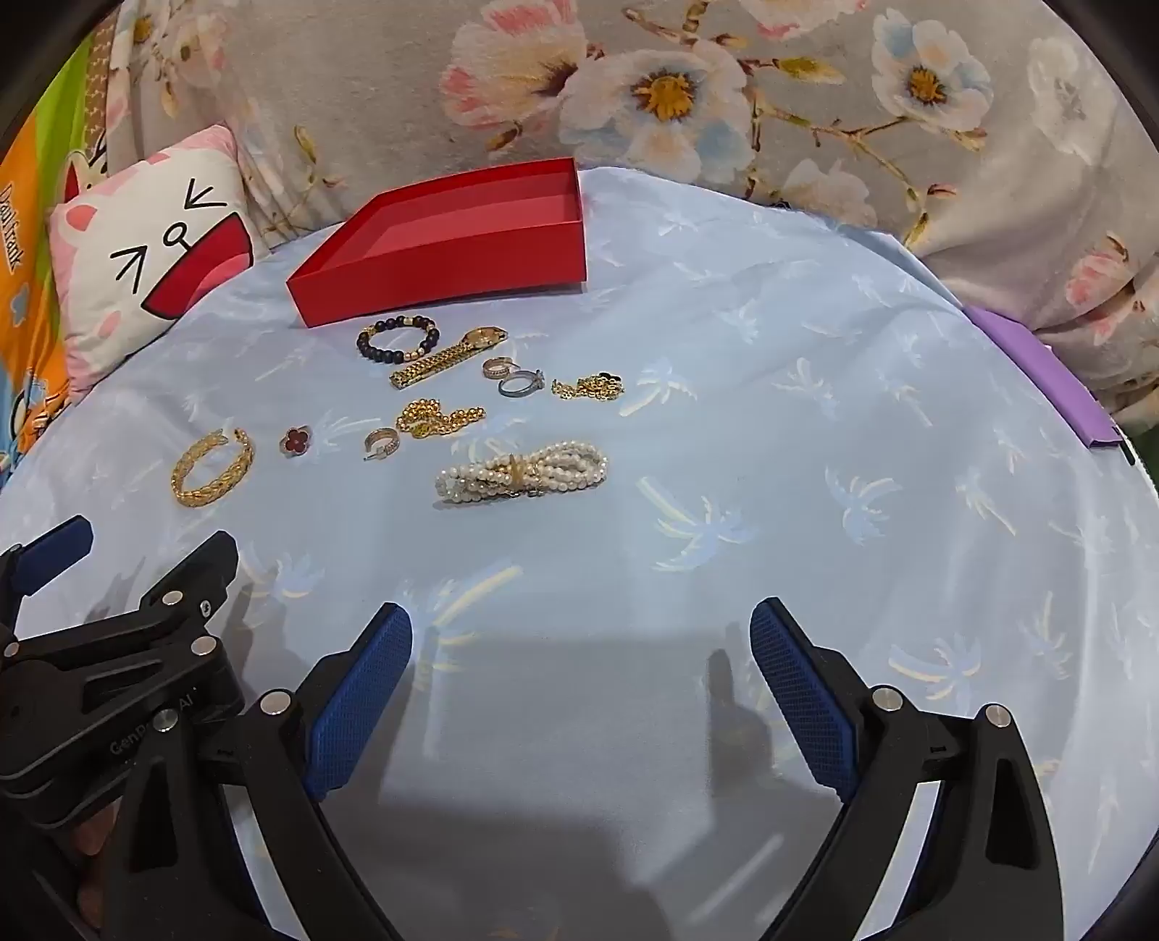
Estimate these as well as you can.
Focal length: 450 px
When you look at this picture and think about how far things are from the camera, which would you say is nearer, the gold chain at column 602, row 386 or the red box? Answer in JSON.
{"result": "gold chain"}
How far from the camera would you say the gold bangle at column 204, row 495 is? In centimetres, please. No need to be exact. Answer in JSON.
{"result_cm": 18}
